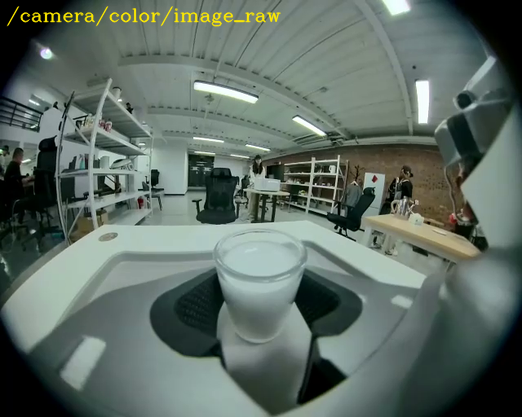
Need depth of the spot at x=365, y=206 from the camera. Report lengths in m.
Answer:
1.24 meters
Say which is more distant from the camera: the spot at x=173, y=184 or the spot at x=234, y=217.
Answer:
the spot at x=173, y=184
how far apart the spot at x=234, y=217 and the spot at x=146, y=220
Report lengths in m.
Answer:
1.68 meters
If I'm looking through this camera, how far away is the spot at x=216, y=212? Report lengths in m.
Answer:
1.28 meters
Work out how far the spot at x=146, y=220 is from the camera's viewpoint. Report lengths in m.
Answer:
1.59 meters
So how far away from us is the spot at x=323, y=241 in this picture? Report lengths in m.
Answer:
0.25 meters
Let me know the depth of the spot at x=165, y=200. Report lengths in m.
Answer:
3.07 meters
